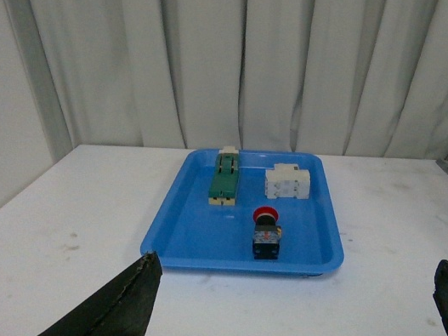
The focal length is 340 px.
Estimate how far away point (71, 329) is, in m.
0.068
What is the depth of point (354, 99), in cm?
67.1
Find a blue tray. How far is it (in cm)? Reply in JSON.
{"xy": [185, 236], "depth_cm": 50.1}
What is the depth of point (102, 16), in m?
0.588
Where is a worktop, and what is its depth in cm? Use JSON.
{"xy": [398, 257], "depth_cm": 47.4}
